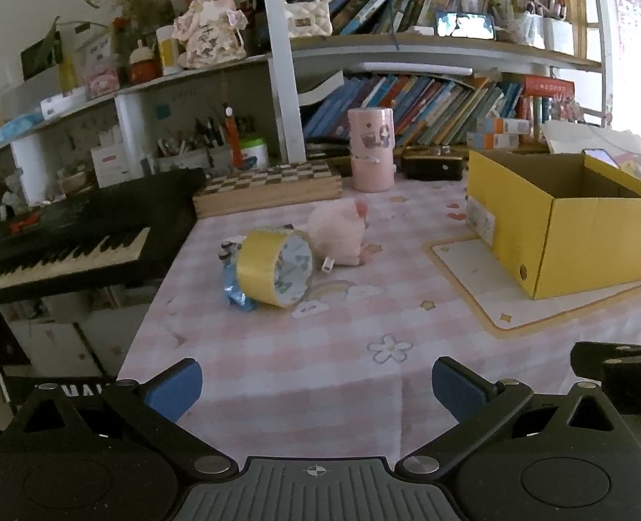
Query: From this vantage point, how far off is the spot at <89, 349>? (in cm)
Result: 103.7 centimeters
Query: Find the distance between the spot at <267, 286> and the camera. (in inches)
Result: 13.4 inches
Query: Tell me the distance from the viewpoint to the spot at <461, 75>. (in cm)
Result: 79.8 centimeters
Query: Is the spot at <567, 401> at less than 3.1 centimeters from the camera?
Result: Nope
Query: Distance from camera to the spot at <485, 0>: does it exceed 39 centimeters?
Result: Yep
